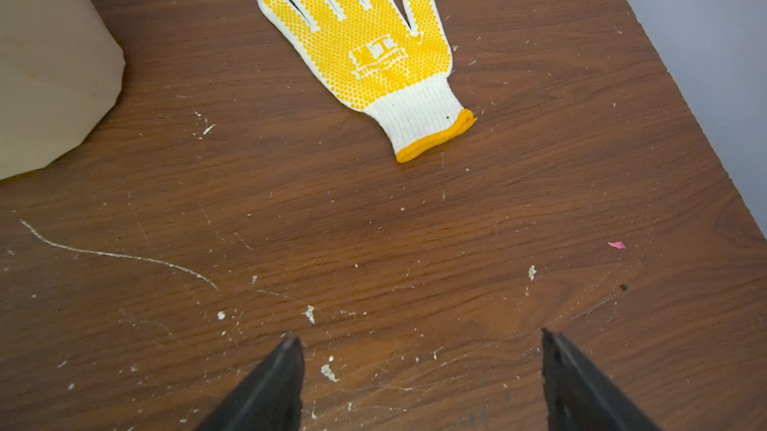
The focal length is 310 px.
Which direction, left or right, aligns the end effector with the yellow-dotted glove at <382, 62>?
left
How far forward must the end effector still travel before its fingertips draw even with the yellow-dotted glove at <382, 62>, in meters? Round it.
0.23 m
